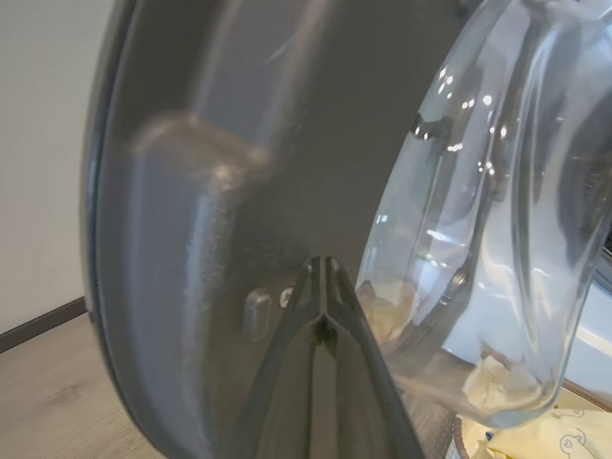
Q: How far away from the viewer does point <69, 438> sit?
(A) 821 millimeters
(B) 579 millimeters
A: B
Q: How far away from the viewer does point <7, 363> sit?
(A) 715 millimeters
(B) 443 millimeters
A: A
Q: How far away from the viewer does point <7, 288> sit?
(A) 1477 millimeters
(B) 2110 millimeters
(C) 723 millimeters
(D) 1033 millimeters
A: C
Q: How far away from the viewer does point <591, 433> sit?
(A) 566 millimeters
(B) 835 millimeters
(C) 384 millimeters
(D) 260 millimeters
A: C
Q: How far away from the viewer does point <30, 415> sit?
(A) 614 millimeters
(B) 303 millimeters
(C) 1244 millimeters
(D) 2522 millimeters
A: A
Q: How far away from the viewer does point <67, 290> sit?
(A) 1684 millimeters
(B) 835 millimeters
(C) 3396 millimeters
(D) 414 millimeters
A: B
